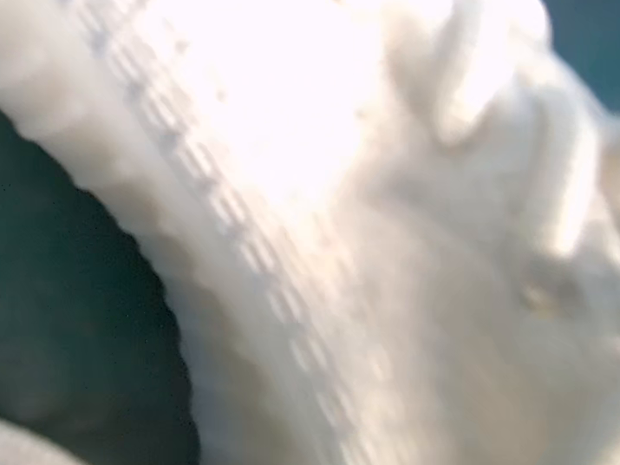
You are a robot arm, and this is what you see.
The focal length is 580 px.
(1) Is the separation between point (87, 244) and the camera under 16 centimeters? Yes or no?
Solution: Yes.
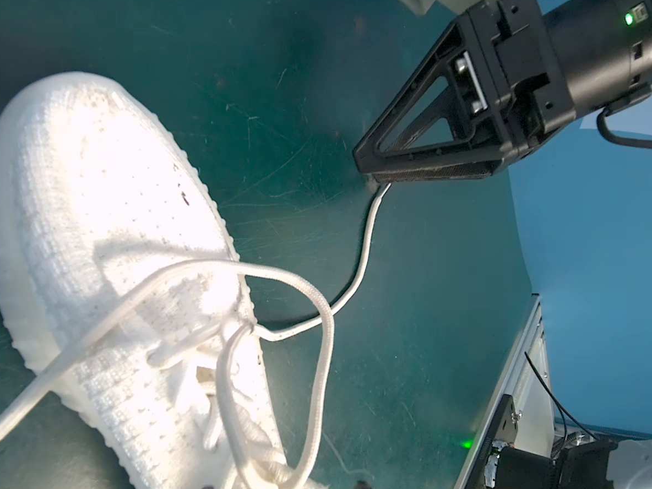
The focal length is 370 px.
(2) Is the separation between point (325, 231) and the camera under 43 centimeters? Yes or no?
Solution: Yes.
